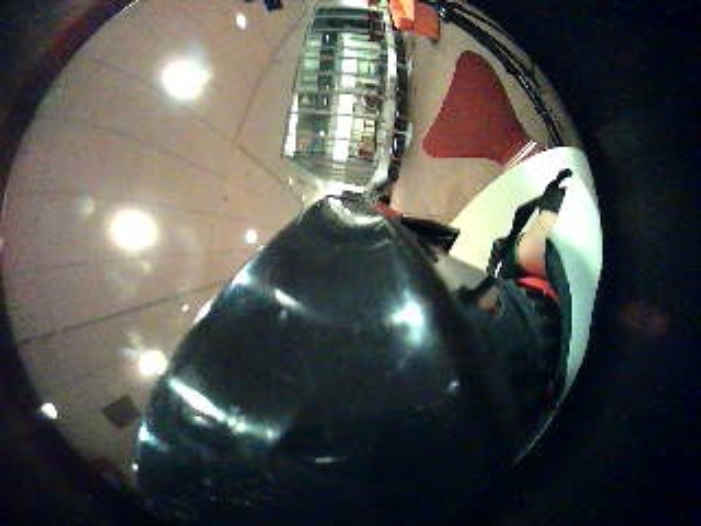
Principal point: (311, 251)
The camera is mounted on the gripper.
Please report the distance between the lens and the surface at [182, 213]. 5.4 ft.
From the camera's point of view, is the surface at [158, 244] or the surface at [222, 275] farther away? The surface at [222, 275].
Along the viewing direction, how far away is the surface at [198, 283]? 7.0 ft.
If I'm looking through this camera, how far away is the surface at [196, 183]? 5.6 ft.
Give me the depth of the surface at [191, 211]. 5.8 ft.
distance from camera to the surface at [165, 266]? 5.1 ft.
